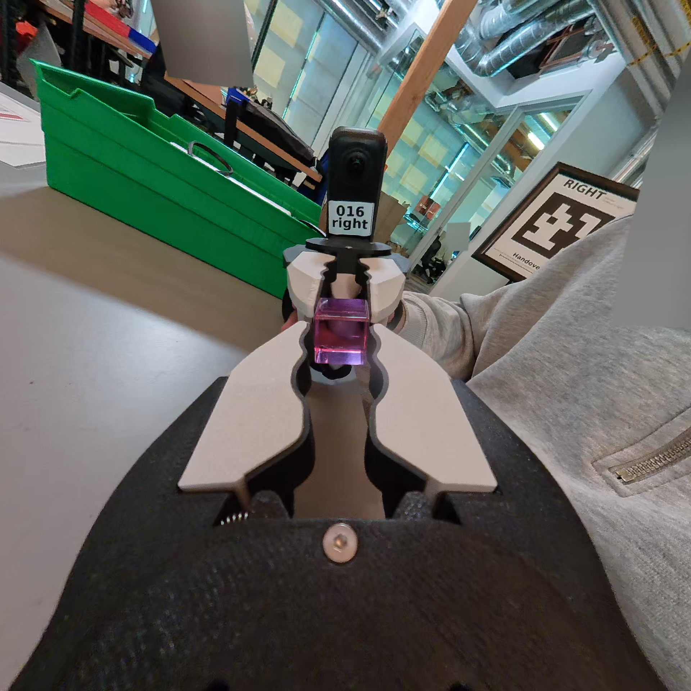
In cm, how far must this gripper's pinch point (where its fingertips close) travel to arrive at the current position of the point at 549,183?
92.5

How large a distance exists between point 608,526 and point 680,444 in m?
0.066

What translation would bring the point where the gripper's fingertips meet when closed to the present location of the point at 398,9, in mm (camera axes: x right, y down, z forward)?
(710, -4510, 3752)

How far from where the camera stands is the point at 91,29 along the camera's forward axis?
7.119 feet

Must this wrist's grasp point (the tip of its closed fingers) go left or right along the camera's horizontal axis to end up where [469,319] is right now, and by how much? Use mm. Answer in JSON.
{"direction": "right", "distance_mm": 167}

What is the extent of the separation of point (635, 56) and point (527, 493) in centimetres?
340.3

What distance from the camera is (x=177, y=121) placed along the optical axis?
0.423m

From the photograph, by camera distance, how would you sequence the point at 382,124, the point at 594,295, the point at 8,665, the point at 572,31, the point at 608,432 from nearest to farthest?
1. the point at 8,665
2. the point at 608,432
3. the point at 594,295
4. the point at 382,124
5. the point at 572,31

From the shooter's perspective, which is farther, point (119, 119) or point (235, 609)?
point (119, 119)

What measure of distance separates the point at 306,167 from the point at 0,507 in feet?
5.468

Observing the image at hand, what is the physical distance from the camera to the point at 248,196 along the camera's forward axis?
0.306 metres

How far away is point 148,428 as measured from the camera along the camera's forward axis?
0.169 m

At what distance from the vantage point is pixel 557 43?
9.639ft

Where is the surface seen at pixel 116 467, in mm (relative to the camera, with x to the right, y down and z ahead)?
(-115, 61, 146)

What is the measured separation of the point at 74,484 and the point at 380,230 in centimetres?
471.7

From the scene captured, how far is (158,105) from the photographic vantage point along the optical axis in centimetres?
267.4

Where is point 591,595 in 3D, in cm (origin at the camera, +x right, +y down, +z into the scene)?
(4.0, 4.1, 4.7)

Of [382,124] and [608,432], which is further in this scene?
[382,124]

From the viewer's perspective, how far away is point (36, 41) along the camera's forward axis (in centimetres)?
196.2

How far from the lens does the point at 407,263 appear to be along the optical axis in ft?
0.694

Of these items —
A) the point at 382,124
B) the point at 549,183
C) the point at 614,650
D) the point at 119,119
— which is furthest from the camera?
the point at 382,124

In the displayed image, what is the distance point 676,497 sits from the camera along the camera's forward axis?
0.150 meters

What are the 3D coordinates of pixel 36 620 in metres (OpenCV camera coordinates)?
(-0.106, 0.095, 0.100)

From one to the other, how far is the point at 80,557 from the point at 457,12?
3293 mm

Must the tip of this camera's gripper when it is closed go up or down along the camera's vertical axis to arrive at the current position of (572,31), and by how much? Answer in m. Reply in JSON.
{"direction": "up", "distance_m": 2.897}

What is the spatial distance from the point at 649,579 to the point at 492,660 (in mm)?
162

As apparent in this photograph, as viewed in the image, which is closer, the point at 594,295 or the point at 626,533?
the point at 626,533
